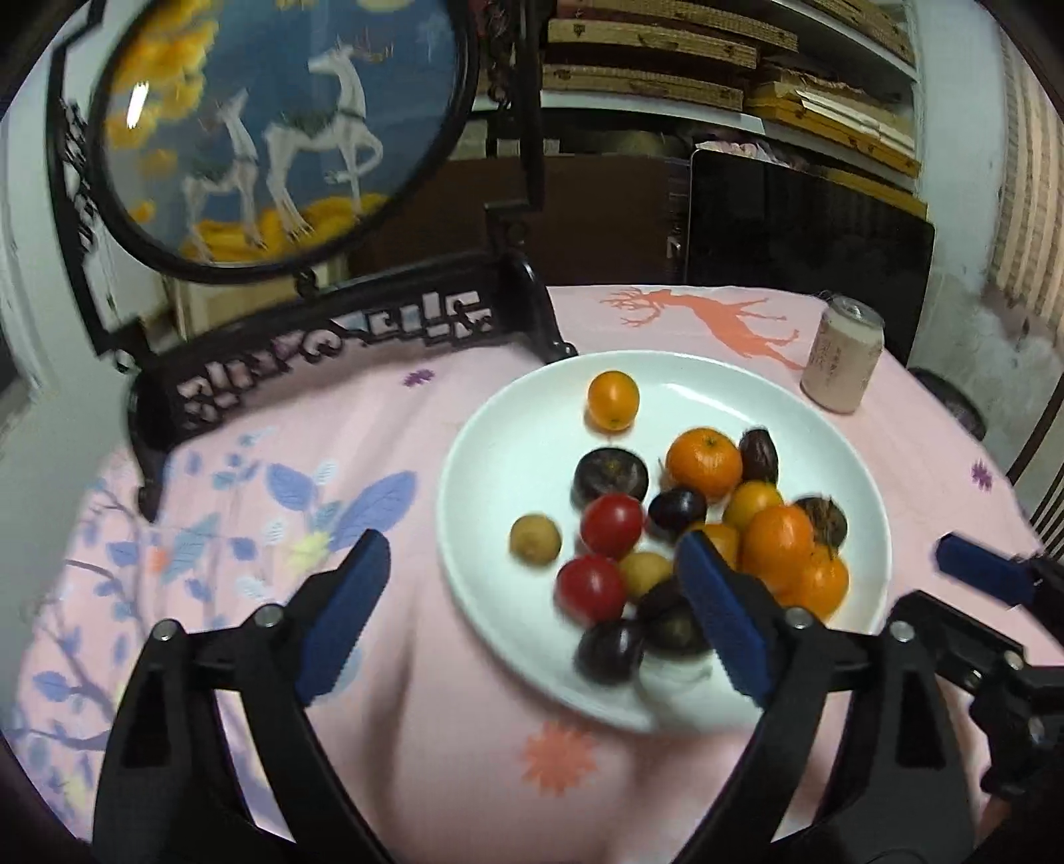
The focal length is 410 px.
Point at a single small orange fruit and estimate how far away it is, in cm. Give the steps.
Pixel: (612, 401)
Edges: (585, 399), (638, 407)
Size in the image = sqrt((638 - 585)^2 + (407 - 399)^2) = 54 px
Real size ≈ 3.5 cm
Distance from the camera = focal length * real size / size in the image = 410 * 3.5 / 54 = 26.6 cm
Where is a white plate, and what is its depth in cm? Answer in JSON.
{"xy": [506, 412], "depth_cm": 25.5}
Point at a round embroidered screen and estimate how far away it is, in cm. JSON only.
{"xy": [278, 133], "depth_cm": 18.8}
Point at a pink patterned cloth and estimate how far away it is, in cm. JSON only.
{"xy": [465, 765], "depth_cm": 12.1}
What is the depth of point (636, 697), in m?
0.132
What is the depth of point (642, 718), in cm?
11.0
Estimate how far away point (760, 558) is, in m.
0.141
